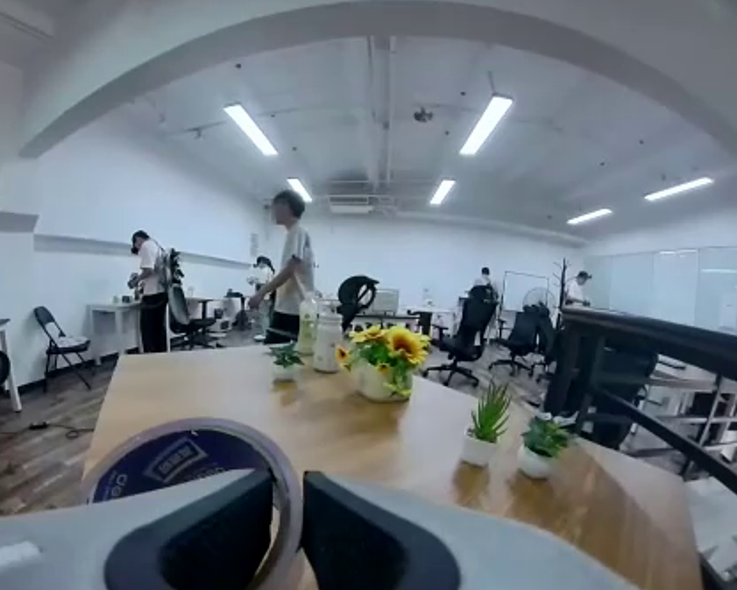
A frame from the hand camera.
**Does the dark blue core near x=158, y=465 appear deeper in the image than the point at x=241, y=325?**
No

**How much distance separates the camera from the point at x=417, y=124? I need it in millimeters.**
~4021 mm

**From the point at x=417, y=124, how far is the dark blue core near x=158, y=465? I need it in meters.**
~4.851 m

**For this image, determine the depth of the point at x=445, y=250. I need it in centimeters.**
~592.5 cm

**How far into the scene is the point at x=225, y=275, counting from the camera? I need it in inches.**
~190.1 in

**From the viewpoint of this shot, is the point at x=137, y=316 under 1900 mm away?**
No

